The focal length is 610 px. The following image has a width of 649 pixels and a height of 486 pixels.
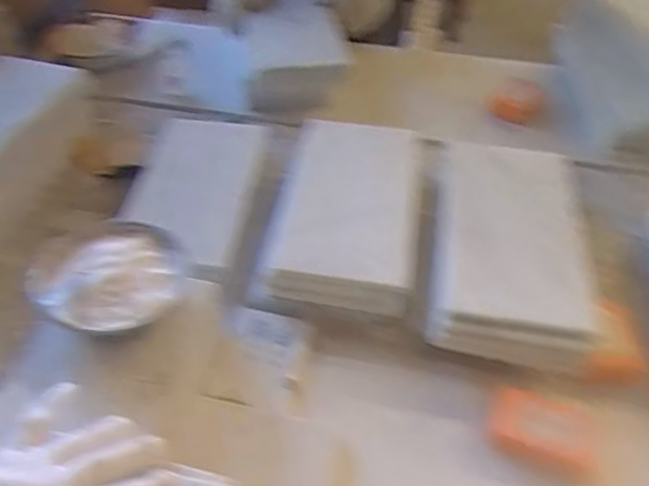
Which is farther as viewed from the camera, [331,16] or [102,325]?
[331,16]

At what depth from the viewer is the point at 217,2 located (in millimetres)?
1175

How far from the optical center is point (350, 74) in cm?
101.9

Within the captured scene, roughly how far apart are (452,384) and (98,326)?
0.362 meters

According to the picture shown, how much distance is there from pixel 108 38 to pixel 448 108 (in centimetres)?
63.1

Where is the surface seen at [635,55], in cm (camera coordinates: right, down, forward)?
(45.7, -27.7, 93.3)

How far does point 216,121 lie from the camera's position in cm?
99.3

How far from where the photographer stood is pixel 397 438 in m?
0.604

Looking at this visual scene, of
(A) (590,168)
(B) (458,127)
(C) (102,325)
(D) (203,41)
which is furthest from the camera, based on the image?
(D) (203,41)

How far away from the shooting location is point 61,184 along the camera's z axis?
2.880 ft

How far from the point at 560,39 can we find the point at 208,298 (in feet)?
2.410

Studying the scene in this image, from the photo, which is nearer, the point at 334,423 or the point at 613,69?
the point at 334,423

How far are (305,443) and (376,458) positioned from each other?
2.73 inches

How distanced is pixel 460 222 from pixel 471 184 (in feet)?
0.274

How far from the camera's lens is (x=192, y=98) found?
3.572ft

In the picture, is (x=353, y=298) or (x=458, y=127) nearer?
(x=353, y=298)

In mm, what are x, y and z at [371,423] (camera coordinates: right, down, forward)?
(46, 180, 614)

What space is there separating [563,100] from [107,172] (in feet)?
2.364

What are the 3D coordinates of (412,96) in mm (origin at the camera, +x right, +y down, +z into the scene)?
(147, -247, 1035)

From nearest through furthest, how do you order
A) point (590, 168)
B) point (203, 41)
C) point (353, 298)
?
1. point (353, 298)
2. point (590, 168)
3. point (203, 41)

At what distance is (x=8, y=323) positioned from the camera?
699 millimetres

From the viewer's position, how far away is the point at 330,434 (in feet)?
1.968

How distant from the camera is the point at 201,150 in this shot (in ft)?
3.103
